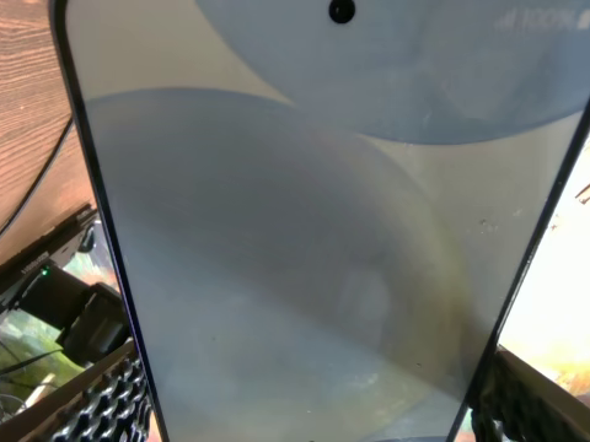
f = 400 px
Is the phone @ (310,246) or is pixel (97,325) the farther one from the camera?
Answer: pixel (97,325)
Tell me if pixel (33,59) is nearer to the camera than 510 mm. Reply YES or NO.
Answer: YES
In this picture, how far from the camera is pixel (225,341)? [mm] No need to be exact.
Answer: 83 mm
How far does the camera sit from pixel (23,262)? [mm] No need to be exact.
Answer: 456 mm
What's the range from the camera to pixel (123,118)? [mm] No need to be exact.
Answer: 62 mm
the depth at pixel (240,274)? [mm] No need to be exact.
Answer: 76 mm
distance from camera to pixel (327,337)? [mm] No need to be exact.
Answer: 81 mm
